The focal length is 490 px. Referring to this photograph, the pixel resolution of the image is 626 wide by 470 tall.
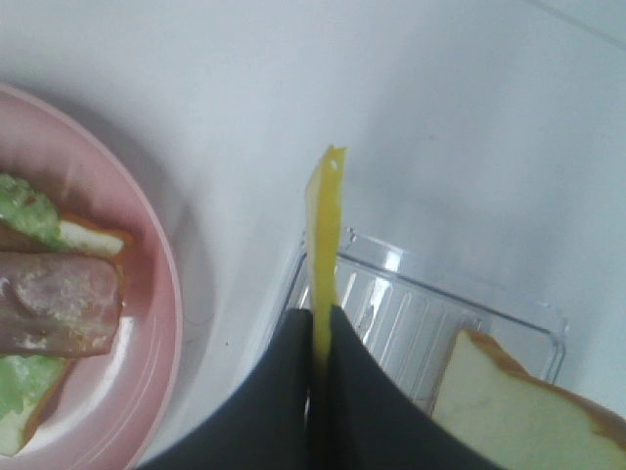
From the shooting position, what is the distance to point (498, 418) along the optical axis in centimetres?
22.0

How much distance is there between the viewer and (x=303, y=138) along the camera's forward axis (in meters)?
0.249

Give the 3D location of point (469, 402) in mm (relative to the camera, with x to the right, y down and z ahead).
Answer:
(76, 90, 239)

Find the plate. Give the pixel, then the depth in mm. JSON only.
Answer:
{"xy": [161, 322], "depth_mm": 233}

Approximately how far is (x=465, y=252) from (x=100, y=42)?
0.694ft

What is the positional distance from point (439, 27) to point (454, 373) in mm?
180

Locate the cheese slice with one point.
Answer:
(324,236)

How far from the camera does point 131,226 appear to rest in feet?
0.752

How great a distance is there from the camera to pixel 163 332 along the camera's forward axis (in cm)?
23.2

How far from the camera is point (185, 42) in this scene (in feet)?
0.777

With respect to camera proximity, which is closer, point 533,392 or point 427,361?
point 533,392

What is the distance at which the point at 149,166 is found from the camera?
239mm

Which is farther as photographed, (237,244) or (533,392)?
(237,244)

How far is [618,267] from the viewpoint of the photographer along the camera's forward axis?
0.282 m

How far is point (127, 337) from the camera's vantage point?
23.8 centimetres

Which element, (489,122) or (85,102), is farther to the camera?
(489,122)

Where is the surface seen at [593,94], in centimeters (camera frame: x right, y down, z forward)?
(15.3, -6.7, 27.1)

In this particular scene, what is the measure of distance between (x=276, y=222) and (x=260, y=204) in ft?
0.041

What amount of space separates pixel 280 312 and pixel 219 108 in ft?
0.355
